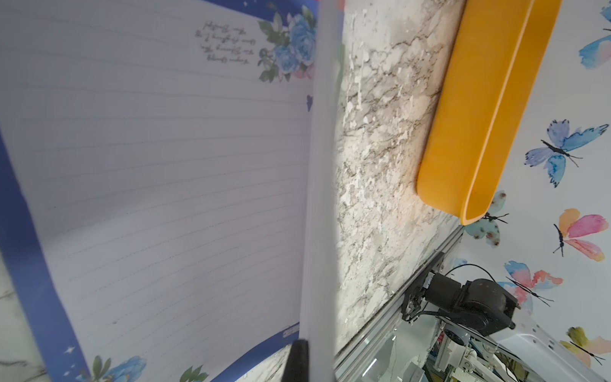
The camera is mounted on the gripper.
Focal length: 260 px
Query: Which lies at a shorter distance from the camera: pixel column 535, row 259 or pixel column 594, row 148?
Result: pixel column 594, row 148
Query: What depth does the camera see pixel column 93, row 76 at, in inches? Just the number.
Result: 3.6
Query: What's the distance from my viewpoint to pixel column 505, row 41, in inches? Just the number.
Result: 11.2
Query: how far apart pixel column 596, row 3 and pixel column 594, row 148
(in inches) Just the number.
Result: 10.6
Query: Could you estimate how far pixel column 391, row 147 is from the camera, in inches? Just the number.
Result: 11.1
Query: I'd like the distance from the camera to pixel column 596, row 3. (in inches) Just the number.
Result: 21.0
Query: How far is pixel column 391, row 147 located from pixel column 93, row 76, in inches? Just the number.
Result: 10.0
